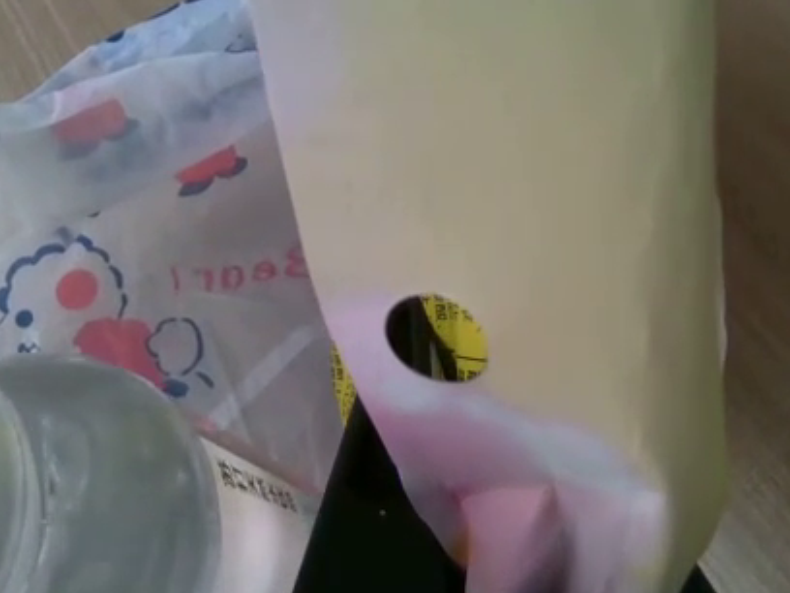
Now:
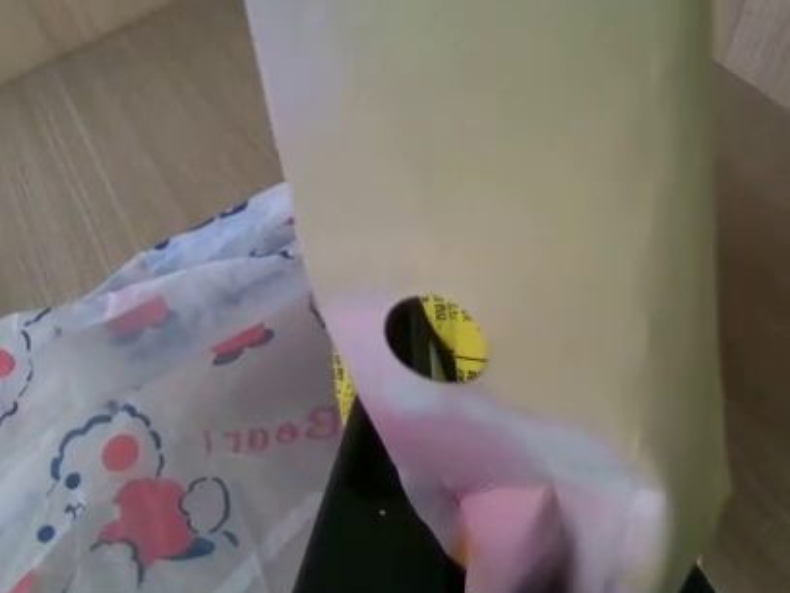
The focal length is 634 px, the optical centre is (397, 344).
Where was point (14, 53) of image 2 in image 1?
out of view
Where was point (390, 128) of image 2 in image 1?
moved
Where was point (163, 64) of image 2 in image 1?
out of view
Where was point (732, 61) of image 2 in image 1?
out of view
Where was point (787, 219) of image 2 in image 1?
out of view
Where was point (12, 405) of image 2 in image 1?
out of view
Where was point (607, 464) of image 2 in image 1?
on the gripper
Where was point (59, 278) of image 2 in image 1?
out of view
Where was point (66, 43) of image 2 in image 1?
out of view
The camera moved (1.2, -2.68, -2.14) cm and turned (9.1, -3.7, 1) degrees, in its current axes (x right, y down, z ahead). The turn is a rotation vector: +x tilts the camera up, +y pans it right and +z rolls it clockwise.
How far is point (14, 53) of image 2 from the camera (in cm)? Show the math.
Same point in image 1: out of view, so can't triangulate
Depth ≈ 41.5 cm
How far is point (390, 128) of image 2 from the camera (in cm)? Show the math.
Same point in image 1: it moved, so can't triangulate
Depth ≈ 5.4 cm
